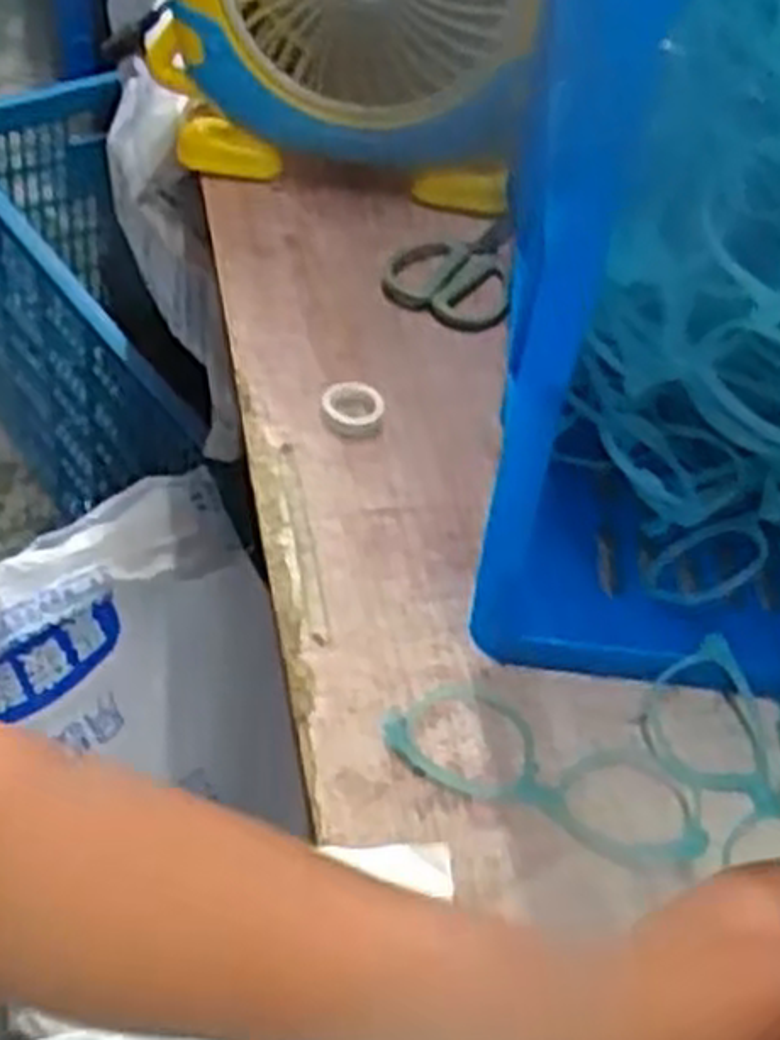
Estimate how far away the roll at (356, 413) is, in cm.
71.9
